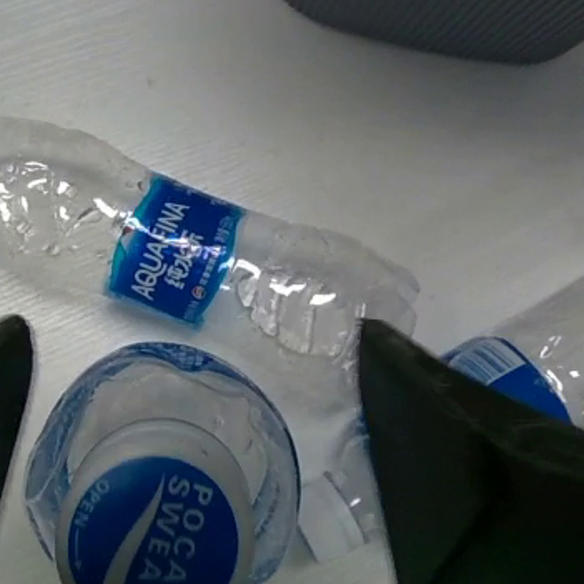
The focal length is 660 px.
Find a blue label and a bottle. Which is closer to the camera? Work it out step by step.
Blue label: pixel (173, 252), depth ≈ 25.2 cm
Bottle: pixel (163, 485), depth ≈ 9.6 cm
Compare the depths: 9.6 < 25.2
Closer to the camera: bottle
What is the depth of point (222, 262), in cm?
25.5
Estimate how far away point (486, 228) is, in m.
0.33
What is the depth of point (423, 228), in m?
0.33
